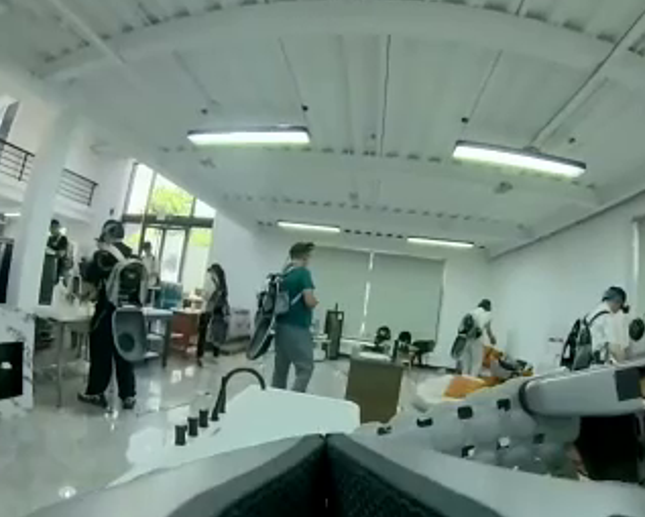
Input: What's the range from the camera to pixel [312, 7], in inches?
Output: 63.2
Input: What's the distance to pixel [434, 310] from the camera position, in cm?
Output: 492.8
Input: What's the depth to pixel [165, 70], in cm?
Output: 230.5
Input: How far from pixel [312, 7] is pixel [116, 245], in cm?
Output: 245.4
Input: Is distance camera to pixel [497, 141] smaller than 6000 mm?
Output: yes
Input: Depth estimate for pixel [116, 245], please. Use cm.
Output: 249.1
